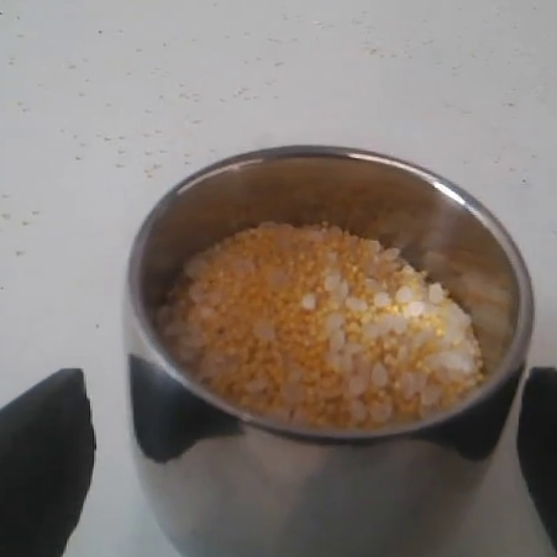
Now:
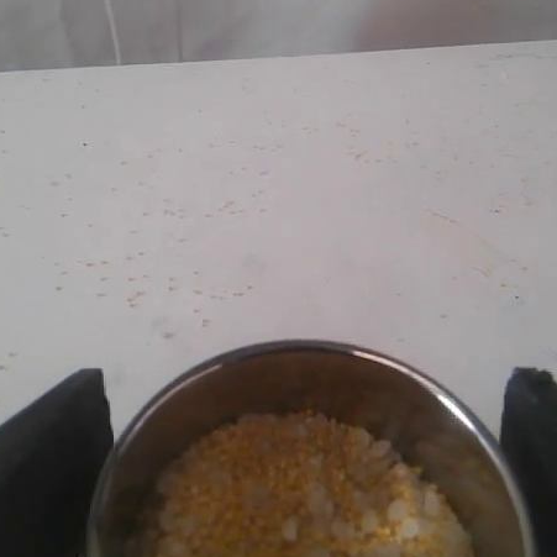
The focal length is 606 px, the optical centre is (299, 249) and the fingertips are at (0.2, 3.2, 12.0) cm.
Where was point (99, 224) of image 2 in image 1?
[115, 103]
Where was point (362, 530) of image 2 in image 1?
[373, 305]
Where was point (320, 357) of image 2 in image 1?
[328, 165]
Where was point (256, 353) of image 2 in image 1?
[270, 157]
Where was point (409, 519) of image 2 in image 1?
[415, 302]
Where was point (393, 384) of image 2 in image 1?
[399, 191]
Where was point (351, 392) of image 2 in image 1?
[364, 209]
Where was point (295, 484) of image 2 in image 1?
[313, 271]
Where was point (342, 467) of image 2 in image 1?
[355, 263]
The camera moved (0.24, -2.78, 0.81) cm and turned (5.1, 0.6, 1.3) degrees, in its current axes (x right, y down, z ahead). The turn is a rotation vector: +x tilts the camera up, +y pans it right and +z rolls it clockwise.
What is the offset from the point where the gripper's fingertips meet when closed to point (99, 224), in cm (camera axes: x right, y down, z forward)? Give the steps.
Same point in image 1: (115, 103)
Lens distortion: small
Corrected for the turn = (115, 103) rotated by (-5.1, -0.6, -1.3) degrees = (109, 163)
Parallax in y = 163 - 224 = -61 px
Pixels from centre = 163 - 249 = -86 px
Depth = (focal length * move down - pixels from centre * move ahead) / parallax = (606 * (-2.78) - (-86) * 0.81) / (-61) = (-1684.68 - (-69.66)) / (-61) = -1615.02 / (-61) = 26.5 cm
Right of the camera = (x - centre x) * depth / focal length = (99 - 299) * 26.5 / 606 = -8.7 cm
Down from the camera = (y - centre y) * depth / focal length = (224 - 249) * 26.5 / 606 = -1.1 cm
From the fingertips = (right, down, depth) - fingertips = (-8.7, -1.1, 26.5) - (0.2, 3.2, 12.0) = (-8.9, -4.3, 14.5) cm
Between the fingers? no
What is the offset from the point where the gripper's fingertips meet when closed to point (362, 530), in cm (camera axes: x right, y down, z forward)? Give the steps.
Same point in image 1: (373, 305)
Lens distortion: small
Corrected for the turn = (373, 305) rotated by (-5.1, -0.6, -1.3) degrees = (369, 358)
Parallax in y = 358 - 530 = -172 px
Pixels from centre = 358 - 249 = 109 px
Depth = (focal length * move down - pixels from centre * move ahead) / parallax = (606 * (-2.78) - 109 * 0.81) / (-172) = (-1684.68 - 88.29) / (-172) = -1772.97 / (-172) = 10.3 cm
Right of the camera = (x - centre x) * depth / focal length = (362 - 299) * 10.3 / 606 = 1.1 cm
Down from the camera = (y - centre y) * depth / focal length = (530 - 249) * 10.3 / 606 = 4.8 cm
From the fingertips = (right, down, depth) - fingertips = (1.1, 4.8, 10.3) - (0.2, 3.2, 12.0) = (0.9, 1.6, -1.7) cm
Between the fingers? yes
